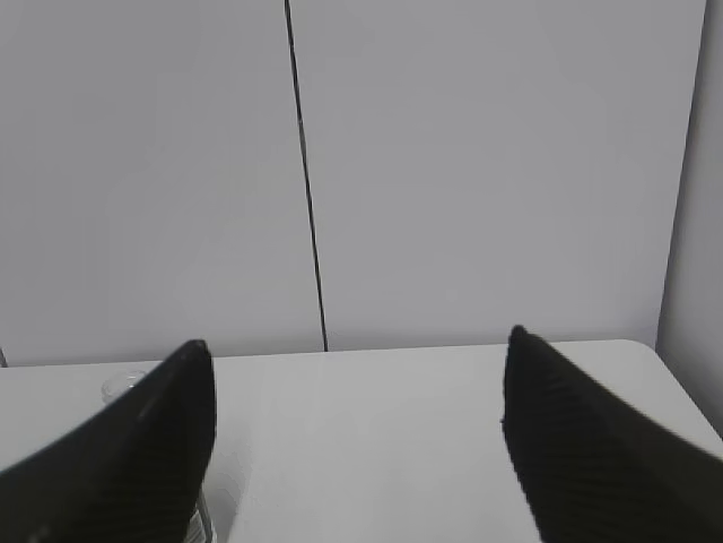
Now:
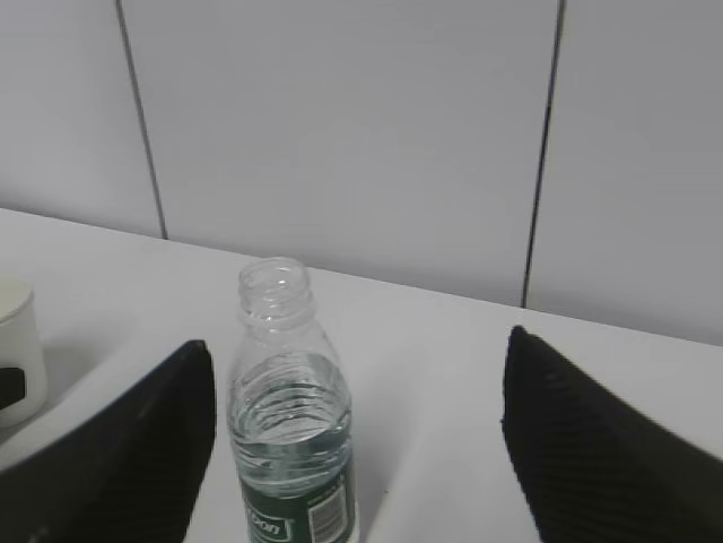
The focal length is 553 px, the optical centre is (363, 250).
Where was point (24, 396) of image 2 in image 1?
out of view
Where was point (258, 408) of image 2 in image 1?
hidden
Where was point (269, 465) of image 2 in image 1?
hidden
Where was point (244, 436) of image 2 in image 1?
hidden
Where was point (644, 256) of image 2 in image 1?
[395, 294]
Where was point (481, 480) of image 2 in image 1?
[303, 481]
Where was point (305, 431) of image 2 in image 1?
hidden
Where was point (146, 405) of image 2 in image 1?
on the gripper
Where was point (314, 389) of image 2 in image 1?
hidden
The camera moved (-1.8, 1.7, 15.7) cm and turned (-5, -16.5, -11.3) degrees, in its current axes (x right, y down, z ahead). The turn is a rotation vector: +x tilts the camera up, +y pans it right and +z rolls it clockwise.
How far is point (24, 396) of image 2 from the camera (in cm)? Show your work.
Match in image 1: out of view, so can't triangulate
Estimated depth ~ 39.6 cm
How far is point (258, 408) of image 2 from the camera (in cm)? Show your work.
Match in image 1: hidden, so can't triangulate
Estimated depth ~ 25.6 cm
